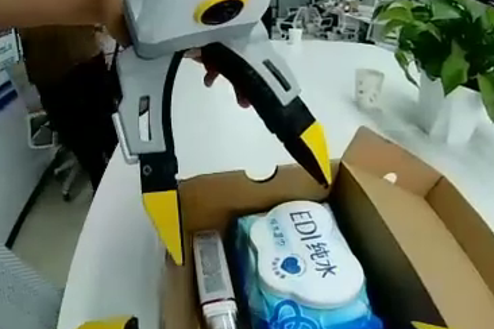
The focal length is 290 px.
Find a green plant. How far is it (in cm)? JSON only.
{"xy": [459, 41], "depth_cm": 35.5}
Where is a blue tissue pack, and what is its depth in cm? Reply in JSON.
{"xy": [300, 275], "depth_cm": 19.1}
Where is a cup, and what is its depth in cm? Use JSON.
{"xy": [369, 80], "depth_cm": 58.0}
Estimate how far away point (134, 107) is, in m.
0.144
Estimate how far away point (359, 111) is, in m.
0.596
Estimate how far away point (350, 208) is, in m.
0.246
